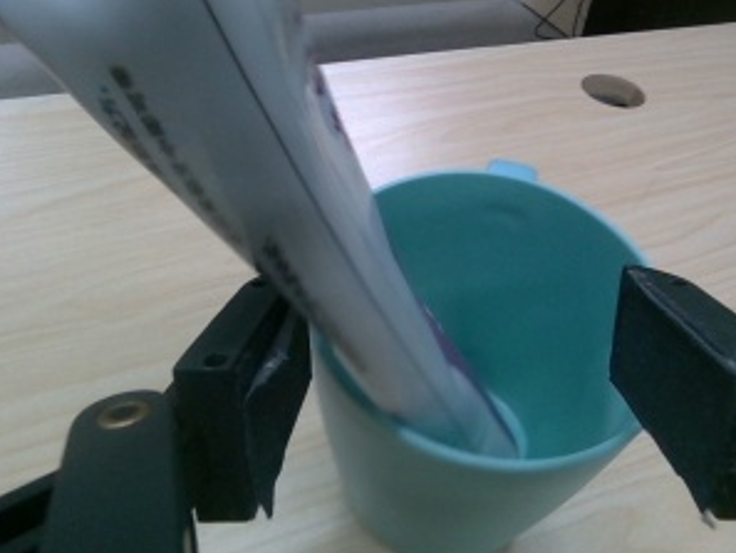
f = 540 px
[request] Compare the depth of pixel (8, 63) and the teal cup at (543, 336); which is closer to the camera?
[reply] teal cup at (543, 336)
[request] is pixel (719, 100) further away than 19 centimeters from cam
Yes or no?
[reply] Yes
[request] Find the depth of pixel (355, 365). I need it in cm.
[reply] 8.4
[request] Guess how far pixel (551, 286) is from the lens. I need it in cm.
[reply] 16.2
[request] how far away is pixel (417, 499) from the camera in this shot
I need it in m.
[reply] 0.103
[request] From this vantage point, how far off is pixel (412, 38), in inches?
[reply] 68.0
